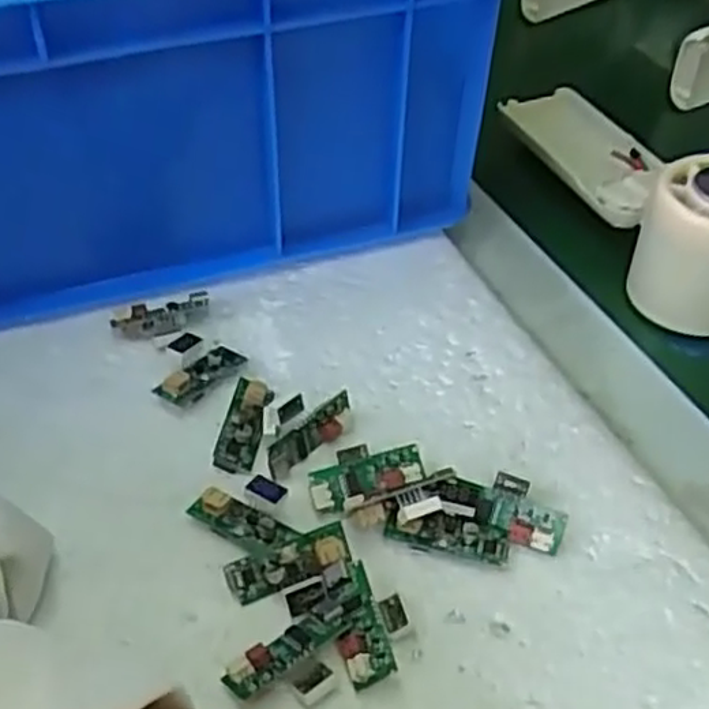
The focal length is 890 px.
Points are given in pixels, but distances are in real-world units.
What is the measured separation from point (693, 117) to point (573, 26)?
0.408ft

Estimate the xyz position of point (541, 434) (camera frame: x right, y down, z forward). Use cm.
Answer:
(6.7, 2.9, 32.0)

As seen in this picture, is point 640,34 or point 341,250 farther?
point 640,34

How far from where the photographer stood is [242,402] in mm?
315

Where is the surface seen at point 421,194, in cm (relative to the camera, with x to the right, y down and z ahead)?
(2.9, -7.0, 40.6)

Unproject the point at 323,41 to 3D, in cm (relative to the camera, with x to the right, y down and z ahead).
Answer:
(-1.1, -10.8, 32.0)

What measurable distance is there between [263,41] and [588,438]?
177 mm

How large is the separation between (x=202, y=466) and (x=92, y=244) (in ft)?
0.38

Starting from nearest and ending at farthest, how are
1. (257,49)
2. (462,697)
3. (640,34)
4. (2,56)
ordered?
(462,697) → (2,56) → (257,49) → (640,34)

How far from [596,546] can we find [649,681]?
46mm

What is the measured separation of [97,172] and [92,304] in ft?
0.18

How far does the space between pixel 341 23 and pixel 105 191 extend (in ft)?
0.35

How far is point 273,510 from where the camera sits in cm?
29.0

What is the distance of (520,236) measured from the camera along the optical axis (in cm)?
41.7

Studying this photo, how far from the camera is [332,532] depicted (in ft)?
0.90

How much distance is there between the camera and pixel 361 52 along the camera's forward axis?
13.06 inches

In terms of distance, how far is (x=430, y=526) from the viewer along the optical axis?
0.28 meters

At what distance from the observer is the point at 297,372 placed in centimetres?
33.9

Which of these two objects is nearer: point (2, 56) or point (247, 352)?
point (2, 56)

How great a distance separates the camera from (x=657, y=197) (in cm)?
36.9

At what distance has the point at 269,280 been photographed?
372mm

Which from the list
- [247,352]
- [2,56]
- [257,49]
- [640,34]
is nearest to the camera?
[2,56]

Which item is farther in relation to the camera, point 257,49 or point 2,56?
point 257,49
